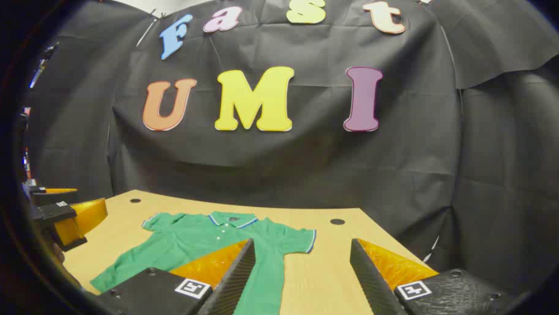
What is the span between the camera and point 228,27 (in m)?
0.84

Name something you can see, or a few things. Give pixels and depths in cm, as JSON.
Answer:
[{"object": "desk", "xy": [322, 298], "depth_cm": 28.6}, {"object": "shirt", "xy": [187, 245], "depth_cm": 45.1}]

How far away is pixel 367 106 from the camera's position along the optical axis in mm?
710

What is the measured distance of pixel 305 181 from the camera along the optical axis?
83.7cm

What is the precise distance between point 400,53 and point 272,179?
2.934 ft

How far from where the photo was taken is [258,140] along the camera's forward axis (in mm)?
831

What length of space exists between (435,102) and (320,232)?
76.4 cm

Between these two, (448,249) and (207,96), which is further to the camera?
(207,96)

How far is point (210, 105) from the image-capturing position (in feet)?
2.84

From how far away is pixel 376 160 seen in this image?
0.75m

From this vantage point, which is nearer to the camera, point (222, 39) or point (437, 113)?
point (437, 113)

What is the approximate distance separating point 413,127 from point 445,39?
1.999ft

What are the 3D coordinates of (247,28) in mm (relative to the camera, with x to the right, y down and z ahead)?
(-199, -762, 816)

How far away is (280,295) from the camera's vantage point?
0.979 feet

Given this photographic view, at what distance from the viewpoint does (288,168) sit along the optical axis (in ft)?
2.74

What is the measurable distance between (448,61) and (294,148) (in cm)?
89.9

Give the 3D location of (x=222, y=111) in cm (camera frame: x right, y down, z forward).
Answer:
(-27.0, -23.9, 85.8)

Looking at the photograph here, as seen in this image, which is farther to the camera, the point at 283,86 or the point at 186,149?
the point at 186,149
